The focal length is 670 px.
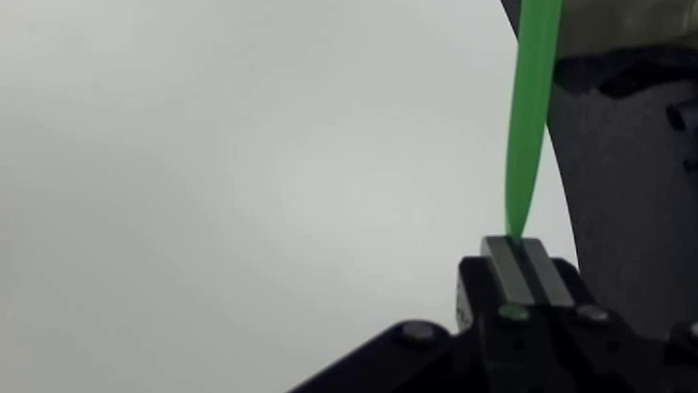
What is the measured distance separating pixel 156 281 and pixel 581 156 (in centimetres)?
215.6

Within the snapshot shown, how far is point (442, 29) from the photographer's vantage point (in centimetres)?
74.0

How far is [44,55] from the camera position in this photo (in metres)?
0.415

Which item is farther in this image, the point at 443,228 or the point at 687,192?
the point at 687,192

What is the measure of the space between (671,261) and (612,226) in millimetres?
515

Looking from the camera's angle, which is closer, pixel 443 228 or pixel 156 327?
pixel 156 327

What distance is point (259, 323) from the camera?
0.477m

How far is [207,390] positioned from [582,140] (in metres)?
2.182

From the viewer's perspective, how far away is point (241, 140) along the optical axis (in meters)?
0.503

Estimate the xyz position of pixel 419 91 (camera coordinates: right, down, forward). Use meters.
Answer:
(0.073, -0.106, 0.681)

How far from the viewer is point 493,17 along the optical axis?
0.832 m

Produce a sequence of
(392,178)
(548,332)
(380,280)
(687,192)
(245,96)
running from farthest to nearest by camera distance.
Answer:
1. (687,192)
2. (392,178)
3. (380,280)
4. (245,96)
5. (548,332)

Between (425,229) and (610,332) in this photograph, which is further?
(425,229)

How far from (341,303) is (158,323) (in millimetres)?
158

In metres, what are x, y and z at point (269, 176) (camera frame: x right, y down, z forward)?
(-0.060, -0.015, 0.515)

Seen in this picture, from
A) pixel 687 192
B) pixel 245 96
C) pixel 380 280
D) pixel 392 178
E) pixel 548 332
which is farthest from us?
pixel 687 192

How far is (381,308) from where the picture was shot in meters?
0.567

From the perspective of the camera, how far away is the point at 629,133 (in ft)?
8.897

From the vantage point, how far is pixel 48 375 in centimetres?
37.5

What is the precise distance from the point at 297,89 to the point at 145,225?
0.184 m

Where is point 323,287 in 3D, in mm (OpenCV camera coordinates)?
(-19, 71, 526)

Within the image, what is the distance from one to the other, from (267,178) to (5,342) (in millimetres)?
211

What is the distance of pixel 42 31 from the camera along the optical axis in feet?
1.369
